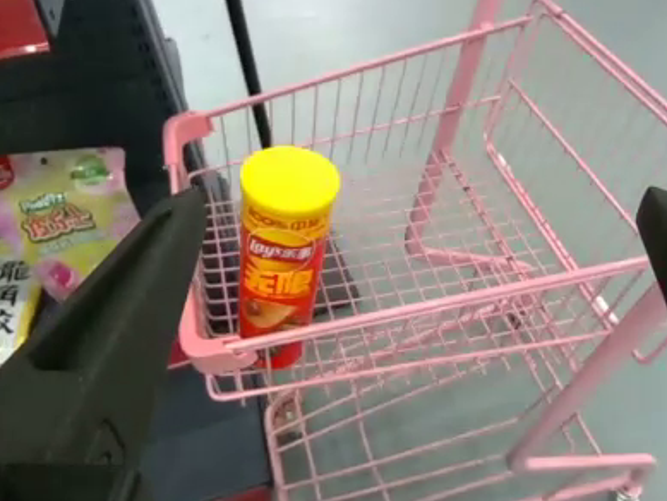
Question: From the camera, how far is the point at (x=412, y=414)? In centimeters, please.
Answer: ~109.9 centimeters.

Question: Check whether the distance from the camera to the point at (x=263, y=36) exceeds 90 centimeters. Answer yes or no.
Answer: Yes.

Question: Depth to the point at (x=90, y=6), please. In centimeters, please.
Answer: ~66.8 centimeters.

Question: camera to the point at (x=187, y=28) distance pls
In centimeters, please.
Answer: ~207.2 centimeters.

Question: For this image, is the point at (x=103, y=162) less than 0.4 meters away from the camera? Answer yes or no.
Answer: No.

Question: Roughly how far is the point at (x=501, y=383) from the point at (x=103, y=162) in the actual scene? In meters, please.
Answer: ~0.852 meters.

